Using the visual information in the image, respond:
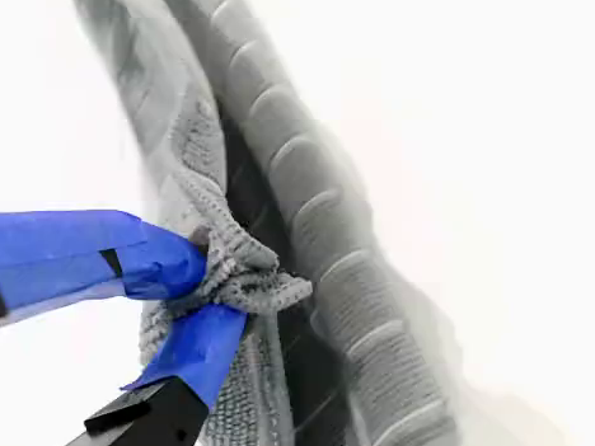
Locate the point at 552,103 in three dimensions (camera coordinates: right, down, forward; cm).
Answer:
(6.6, -3.1, 15.3)

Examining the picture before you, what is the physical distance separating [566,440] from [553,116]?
8.2 centimetres

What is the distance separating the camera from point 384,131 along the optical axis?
185mm

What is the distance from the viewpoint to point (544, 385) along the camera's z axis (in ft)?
0.478

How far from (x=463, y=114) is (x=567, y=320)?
0.209ft

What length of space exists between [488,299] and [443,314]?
0.55 inches

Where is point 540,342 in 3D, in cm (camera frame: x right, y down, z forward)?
(6.2, 3.0, 14.7)

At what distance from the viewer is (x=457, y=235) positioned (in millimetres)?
166

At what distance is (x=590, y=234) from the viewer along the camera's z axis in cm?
14.2

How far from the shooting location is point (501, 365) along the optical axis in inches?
6.04

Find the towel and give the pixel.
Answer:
(293, 191)

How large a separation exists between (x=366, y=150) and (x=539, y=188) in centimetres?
5.6

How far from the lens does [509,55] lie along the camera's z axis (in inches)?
6.42

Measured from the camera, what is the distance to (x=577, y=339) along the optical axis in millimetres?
141

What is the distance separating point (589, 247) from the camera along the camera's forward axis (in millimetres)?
142
